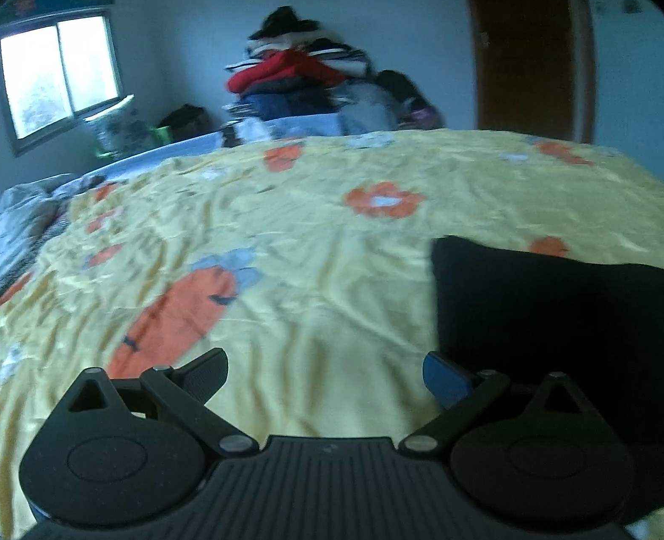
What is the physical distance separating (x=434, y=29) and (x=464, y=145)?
2039mm

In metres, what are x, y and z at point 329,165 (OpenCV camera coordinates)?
(-0.003, -0.179, 0.522)

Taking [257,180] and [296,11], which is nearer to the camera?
[257,180]

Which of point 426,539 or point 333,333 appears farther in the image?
point 333,333

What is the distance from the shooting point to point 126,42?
171.9 cm

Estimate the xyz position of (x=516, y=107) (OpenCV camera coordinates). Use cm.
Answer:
(140.8, -124.9, 186.4)

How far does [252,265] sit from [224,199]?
0.209 metres

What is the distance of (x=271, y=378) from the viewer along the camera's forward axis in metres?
0.196

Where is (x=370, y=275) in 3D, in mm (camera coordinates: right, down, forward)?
(33, 5, 266)

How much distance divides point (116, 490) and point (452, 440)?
0.072 m

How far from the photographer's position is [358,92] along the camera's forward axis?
180.4cm

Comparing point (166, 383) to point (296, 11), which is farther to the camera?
point (296, 11)

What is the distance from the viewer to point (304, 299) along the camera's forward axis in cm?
25.5

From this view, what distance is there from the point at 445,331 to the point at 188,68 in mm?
3031

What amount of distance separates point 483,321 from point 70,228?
810 mm

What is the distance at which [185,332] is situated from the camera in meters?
0.246

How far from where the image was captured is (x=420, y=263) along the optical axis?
0.272m

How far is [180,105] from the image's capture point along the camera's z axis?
2404 mm

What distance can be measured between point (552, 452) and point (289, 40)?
2176mm

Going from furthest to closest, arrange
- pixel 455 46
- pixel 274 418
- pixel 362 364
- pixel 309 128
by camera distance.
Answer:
pixel 455 46 > pixel 309 128 > pixel 362 364 > pixel 274 418

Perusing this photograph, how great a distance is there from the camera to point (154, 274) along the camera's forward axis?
0.325 meters

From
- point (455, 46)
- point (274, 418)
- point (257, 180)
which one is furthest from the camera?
point (455, 46)

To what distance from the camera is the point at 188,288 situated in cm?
29.5
